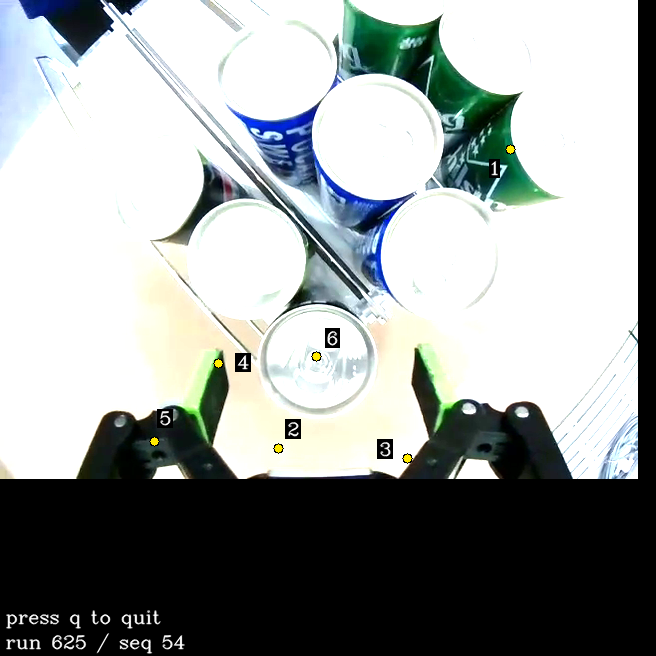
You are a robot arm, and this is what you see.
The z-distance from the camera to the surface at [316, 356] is 0.152 metres.
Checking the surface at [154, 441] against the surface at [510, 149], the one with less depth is the surface at [154, 441].
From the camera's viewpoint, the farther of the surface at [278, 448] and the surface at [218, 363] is the surface at [278, 448].
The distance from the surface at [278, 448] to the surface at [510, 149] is 0.284 metres.
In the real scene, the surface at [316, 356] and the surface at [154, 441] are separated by 0.082 metres, point to point.
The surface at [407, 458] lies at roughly 0.273 metres from the camera.
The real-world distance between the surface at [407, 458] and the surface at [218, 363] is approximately 0.229 metres.
